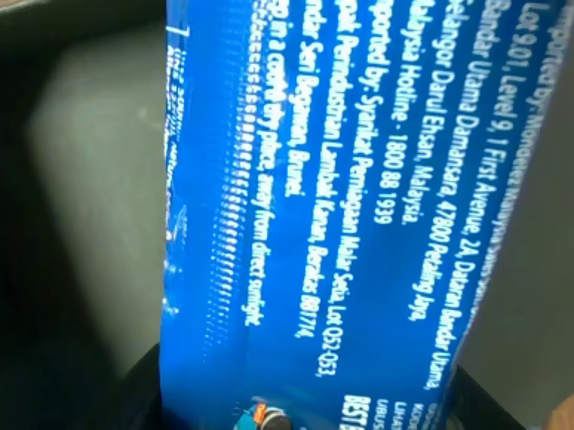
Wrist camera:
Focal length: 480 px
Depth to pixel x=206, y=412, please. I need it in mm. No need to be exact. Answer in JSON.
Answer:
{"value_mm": 68}
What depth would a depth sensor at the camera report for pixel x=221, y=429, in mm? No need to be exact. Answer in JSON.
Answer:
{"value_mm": 68}
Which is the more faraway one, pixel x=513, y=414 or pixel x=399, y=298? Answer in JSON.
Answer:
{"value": "pixel x=513, y=414"}
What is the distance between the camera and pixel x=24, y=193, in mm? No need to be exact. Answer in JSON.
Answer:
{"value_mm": 236}
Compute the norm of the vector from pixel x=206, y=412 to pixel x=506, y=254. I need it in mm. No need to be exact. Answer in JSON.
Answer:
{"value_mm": 208}
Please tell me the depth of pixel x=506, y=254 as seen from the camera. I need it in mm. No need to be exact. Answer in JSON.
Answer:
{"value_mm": 238}
